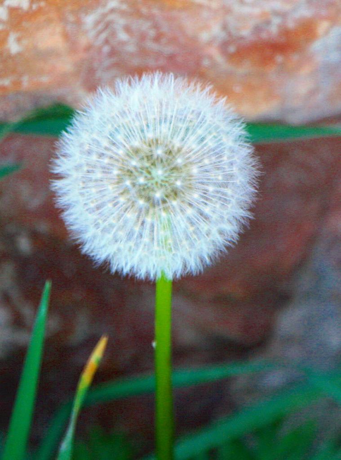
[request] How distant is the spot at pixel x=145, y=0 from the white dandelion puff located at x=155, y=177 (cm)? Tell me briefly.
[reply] Straight line: 6.8 cm.
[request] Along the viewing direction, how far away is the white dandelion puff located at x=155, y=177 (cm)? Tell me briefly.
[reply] Maybe 16.0 cm.
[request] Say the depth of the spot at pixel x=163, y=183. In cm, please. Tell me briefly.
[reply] Roughly 16.1 cm.
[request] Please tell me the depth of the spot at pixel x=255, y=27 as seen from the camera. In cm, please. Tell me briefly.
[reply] I'd estimate 21.0 cm.
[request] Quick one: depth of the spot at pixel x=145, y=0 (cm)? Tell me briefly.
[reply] Around 20.5 cm.
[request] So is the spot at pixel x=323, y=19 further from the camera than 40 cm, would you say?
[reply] nope
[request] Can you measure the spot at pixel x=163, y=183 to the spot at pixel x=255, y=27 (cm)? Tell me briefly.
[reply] Approximately 7.2 cm.
